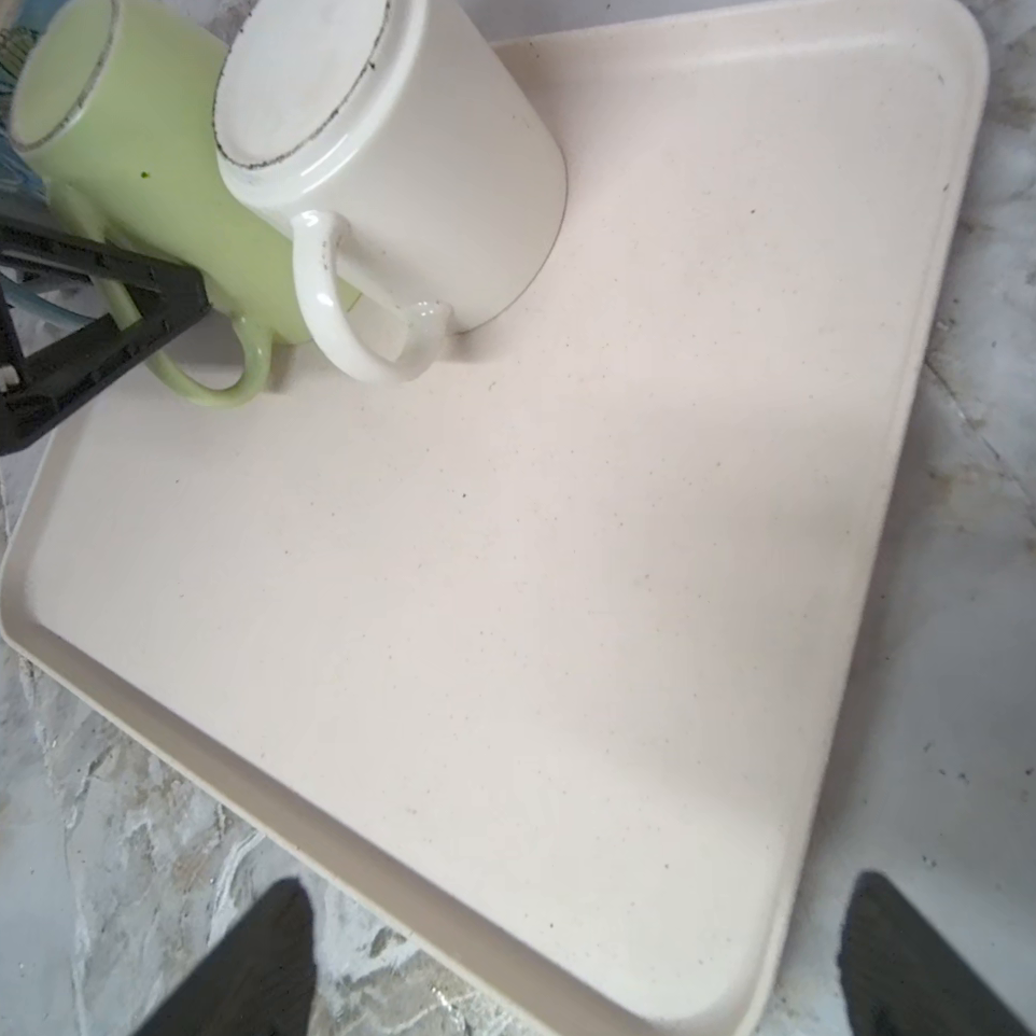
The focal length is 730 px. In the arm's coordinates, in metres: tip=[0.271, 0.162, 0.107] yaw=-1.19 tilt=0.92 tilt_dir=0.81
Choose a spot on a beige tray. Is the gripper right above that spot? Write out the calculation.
Beige tray: pixel (467, 611)
Spot straight below the gripper: (763, 860)
Offset right in the image ≈ -0.087 m
Offset up in the image ≈ 0.062 m
Image right, in the arm's axes = (cos(yaw), sin(yaw)) = (cos(-1.19), sin(-1.19)) = (0.372, -0.928)
Image up, in the arm's axes = (-sin(yaw), cos(yaw)) = (0.928, 0.372)
Move = offset right * image right + offset up * image up = -0.087 * (0.372, -0.928) + 0.062 * (0.928, 0.372) = (0.025, 0.104) m
Target = tip + move = (0.271, 0.162) + (0.025, 0.104) = (0.296, 0.266) m
Length of the move = sqrt(0.025^2 + 0.104^2) = 0.107 m
Lined up (within 0.02 m)? 0.107 >= 0.02, so no
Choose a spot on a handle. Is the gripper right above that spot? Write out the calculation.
Handle: pixel (317, 225)
Spot straight below the gripper: (763, 860)
Offset right in the image ≈ -0.090 m
Offset up in the image ≈ 0.147 m
Image right, in the arm's axes = (cos(yaw), sin(yaw)) = (cos(-1.19), sin(-1.19)) = (0.372, -0.928)
Image up, in the arm's axes = (-sin(yaw), cos(yaw)) = (0.928, 0.372)
Move = offset right * image right + offset up * image up = -0.090 * (0.372, -0.928) + 0.147 * (0.928, 0.372) = (0.103, 0.138) m
Target = tip + move = (0.271, 0.162) + (0.103, 0.138) = (0.374, 0.300) m
Length of the move = sqrt(0.103^2 + 0.138^2) = 0.172 m
Lined up (within 0.02 m)? 0.172 >= 0.02, so no
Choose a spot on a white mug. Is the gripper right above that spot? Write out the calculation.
White mug: pixel (389, 149)
Spot straight below the gripper: (763, 860)
Offset right in the image ≈ -0.064 m
Offset up in the image ≈ 0.158 m
Image right, in the arm's axes = (cos(yaw), sin(yaw)) = (cos(-1.19), sin(-1.19)) = (0.372, -0.928)
Image up, in the arm's axes = (-sin(yaw), cos(yaw)) = (0.928, 0.372)
Move = offset right * image right + offset up * image up = -0.064 * (0.372, -0.928) + 0.158 * (0.928, 0.372) = (0.123, 0.118) m
Target = tip + move = (0.271, 0.162) + (0.123, 0.118) = (0.394, 0.280) m
Length of the move = sqrt(0.123^2 + 0.118^2) = 0.170 m
Lined up (within 0.02 m)? 0.170 >= 0.02, so no
